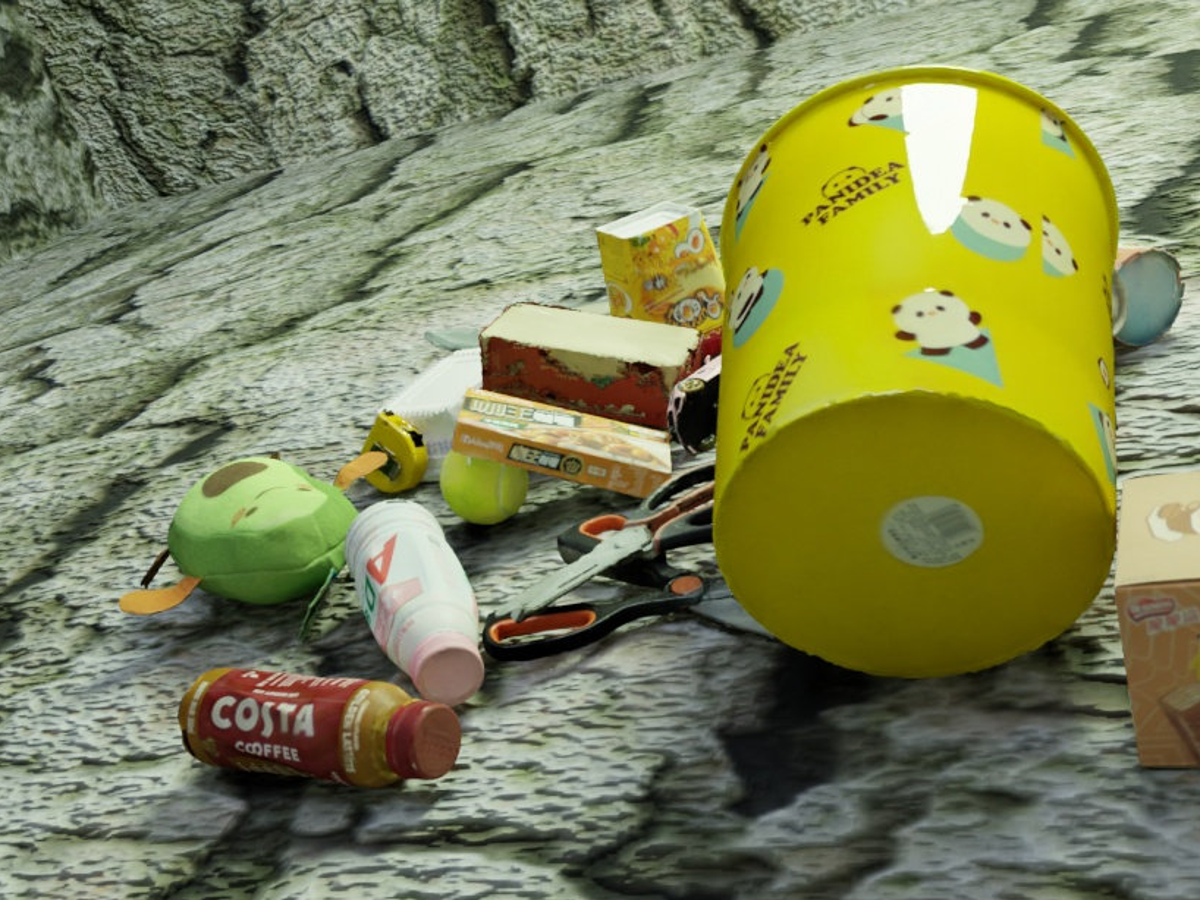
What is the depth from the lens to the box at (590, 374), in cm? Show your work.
Edge pixels: (480, 333), (691, 373)
Real span parallel to the image plane: about 16.9 cm
Span in the image = sqrt((691 - 480)^2 + (373 - 333)^2) = 215 px
Focal length: about 1350 px
Distance from the camera = focal length * real span / span in the image = 1350 * 16.9 / 215 = 106.1 cm
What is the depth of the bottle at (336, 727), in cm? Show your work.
Edge pixels: (179, 711), (460, 745)
Real span parallel to the image plane: about 15.6 cm
Span in the image = sqrt((460 - 179)^2 + (745 - 711)^2) = 283 px
Distance from the camera = focal length * real span / span in the image = 1350 * 15.6 / 283 = 74.4 cm
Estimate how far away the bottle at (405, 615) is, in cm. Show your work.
Edge pixels: (370, 505), (468, 699)
Real span parallel to the image plane: about 13.5 cm
Span in the image = sqrt((468 - 370)^2 + (699 - 505)^2) = 217 px
Distance from the camera = focal length * real span / span in the image = 1350 * 13.5 / 217 = 84.0 cm
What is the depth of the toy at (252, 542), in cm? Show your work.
Edge pixels: (119, 608), (386, 455)
Real span parallel to the image plane: about 22.7 cm
Span in the image = sqrt((386 - 119)^2 + (608 - 455)^2) = 308 px
Distance from the camera = focal length * real span / span in the image = 1350 * 22.7 / 308 = 99.5 cm
